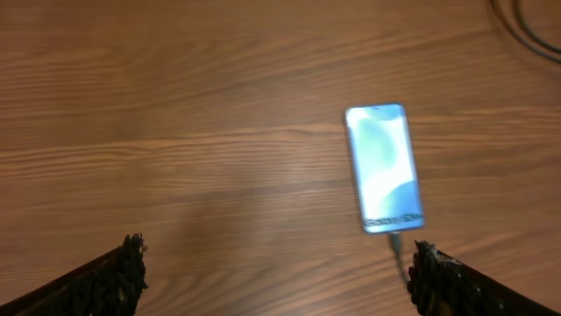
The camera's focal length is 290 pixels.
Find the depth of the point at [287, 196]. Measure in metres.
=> 0.344m
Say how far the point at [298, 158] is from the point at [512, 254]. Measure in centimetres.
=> 29.8cm
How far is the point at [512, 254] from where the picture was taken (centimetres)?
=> 35.8cm
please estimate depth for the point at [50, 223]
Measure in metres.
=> 0.316m
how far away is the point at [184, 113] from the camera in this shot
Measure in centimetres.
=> 34.9cm
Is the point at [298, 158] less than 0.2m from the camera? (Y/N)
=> N
